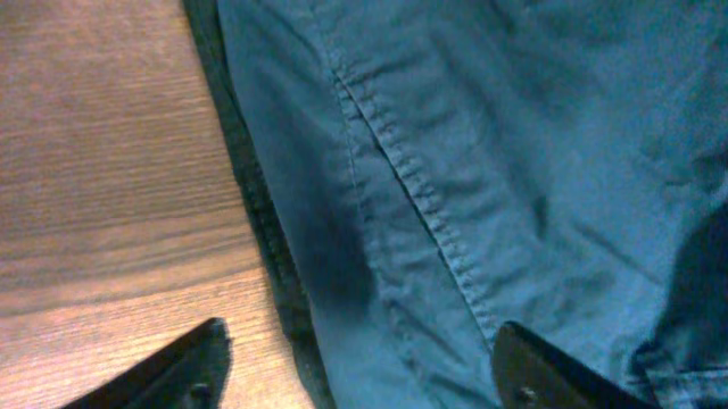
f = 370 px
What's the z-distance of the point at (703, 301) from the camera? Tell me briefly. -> Somewhere near 177 mm.
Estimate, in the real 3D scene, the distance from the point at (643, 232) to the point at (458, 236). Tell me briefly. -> Approximately 94 mm.
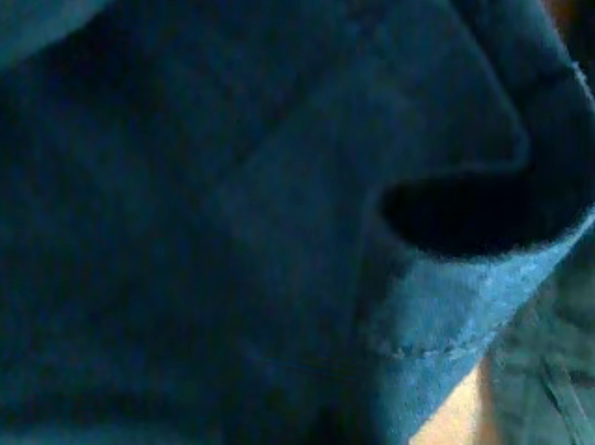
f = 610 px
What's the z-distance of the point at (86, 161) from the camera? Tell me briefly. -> Somewhere near 114 mm.
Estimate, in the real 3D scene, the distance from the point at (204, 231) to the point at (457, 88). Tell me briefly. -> Approximately 57 mm.
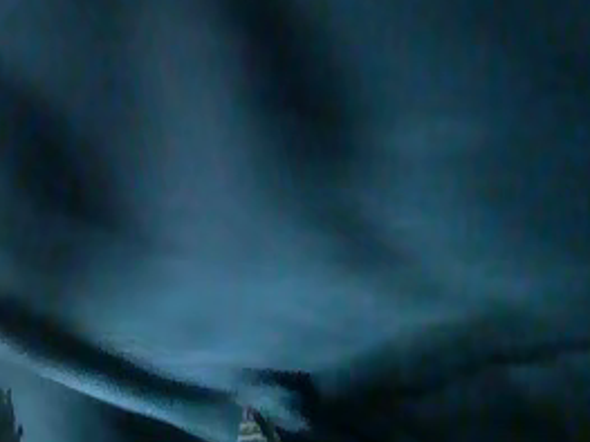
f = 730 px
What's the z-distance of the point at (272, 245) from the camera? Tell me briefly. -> Somewhere near 93 mm.
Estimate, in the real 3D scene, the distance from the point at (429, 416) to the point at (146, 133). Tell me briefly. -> Approximately 49 mm.
